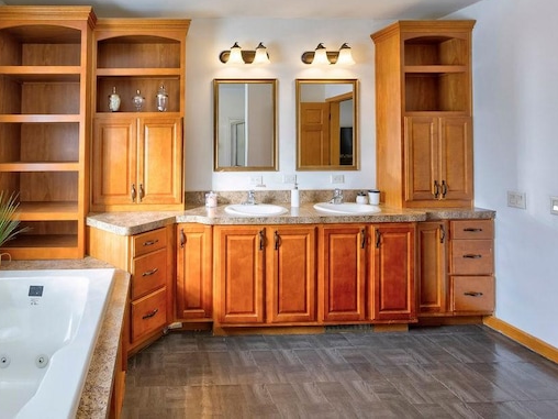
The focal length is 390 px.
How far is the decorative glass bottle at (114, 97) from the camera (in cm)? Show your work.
Endpoints: (114, 86), (114, 111)
Actual size ≈ 19.9 cm
Apparent size = 111 - 86 = 25 px
Depth = focal length * actual size / apparent size = 390 * 19.9 / 25 = 310.4 cm
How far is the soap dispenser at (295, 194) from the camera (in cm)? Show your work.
Endpoints: (295, 183), (295, 207)
Actual size ≈ 20.6 cm
Apparent size = 207 - 183 = 24 px
Depth = focal length * actual size / apparent size = 390 * 20.6 / 24 = 334.8 cm
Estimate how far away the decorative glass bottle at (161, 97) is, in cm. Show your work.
Endpoints: (162, 84), (162, 111)
Actual size ≈ 22.8 cm
Apparent size = 111 - 84 = 27 px
Depth = focal length * actual size / apparent size = 390 * 22.8 / 27 = 329.3 cm
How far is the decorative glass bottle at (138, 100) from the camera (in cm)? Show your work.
Endpoints: (138, 89), (138, 111)
Actual size ≈ 17.9 cm
Apparent size = 111 - 89 = 22 px
Depth = focal length * actual size / apparent size = 390 * 17.9 / 22 = 317.3 cm
